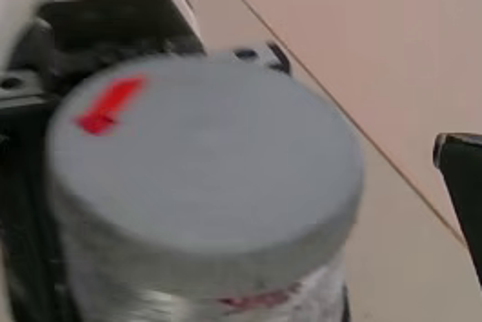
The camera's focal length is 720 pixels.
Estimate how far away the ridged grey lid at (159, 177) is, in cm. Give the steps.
True size ≈ 4.5 cm
Opposite edges: (48, 177), (362, 177)
Size in the image = 362 - 48 = 314 px
Distance = focal length * true size / size in the image = 720 * 4.5 / 314 = 10.3 cm
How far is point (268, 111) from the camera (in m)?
0.114
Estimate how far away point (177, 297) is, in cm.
9.7
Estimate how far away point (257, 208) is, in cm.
9.7
